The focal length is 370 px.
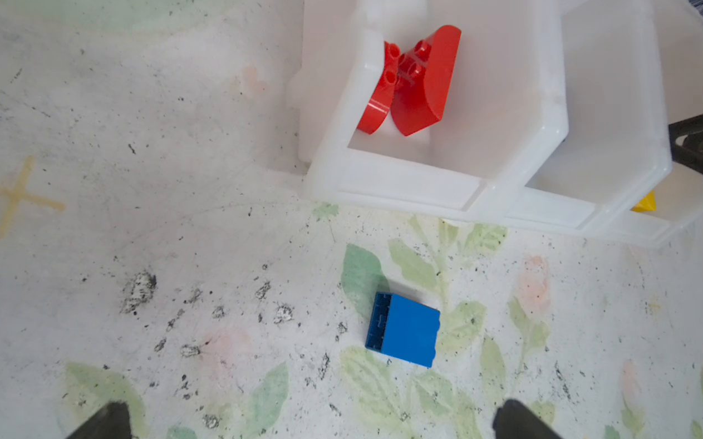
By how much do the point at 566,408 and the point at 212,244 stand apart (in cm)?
29.6

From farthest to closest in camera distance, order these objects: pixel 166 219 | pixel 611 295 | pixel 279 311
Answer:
pixel 611 295 → pixel 279 311 → pixel 166 219

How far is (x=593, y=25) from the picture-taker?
29.5 centimetres

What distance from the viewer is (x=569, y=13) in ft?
1.02

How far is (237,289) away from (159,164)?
65mm

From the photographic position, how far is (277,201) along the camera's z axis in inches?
7.61

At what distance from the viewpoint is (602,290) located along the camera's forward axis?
0.36m

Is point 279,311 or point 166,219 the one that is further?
point 279,311

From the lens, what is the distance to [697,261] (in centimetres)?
48.1

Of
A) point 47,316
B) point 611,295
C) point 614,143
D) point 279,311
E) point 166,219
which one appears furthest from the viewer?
point 611,295

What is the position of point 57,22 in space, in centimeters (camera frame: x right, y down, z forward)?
(-12.5, -7.8, 14.6)

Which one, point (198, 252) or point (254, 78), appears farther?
point (254, 78)

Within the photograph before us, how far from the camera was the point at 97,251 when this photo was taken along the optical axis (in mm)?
146

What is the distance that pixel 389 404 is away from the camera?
0.22 metres

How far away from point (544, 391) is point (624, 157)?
0.17m

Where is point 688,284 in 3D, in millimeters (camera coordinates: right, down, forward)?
(374, 68, 461)

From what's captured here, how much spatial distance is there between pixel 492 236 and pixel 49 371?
0.876 feet

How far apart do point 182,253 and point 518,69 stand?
7.51 inches

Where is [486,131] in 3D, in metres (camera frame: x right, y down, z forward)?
(0.074, -0.046, 0.217)

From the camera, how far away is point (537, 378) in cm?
29.4

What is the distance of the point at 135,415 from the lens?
148 mm

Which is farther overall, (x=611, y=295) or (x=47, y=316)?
(x=611, y=295)

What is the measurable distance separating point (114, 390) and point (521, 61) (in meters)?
0.24
